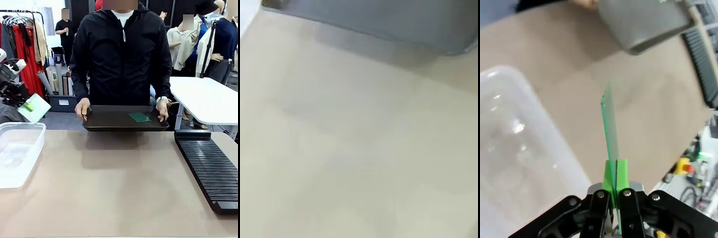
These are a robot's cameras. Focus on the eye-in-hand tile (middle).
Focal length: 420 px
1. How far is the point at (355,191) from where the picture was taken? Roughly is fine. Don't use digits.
twenty-three inches
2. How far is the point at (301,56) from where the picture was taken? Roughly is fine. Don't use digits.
twenty-nine inches
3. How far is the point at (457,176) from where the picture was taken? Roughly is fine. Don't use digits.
twenty inches
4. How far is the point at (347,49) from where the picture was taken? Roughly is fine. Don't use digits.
twenty-seven inches
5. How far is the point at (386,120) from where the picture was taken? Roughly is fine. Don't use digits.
twenty-three inches
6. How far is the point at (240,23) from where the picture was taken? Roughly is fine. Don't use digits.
thirty-four inches
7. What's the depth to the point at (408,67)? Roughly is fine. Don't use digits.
twenty-four inches
